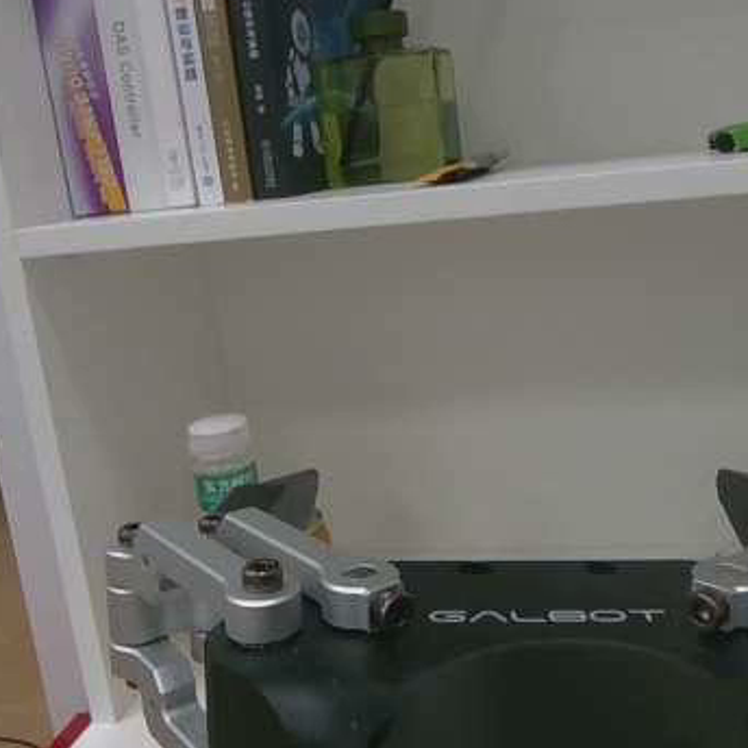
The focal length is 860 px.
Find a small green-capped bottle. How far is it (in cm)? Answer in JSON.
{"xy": [388, 98], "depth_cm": 58.2}
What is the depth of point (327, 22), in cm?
60.7
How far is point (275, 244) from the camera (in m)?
0.750
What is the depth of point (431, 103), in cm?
57.6
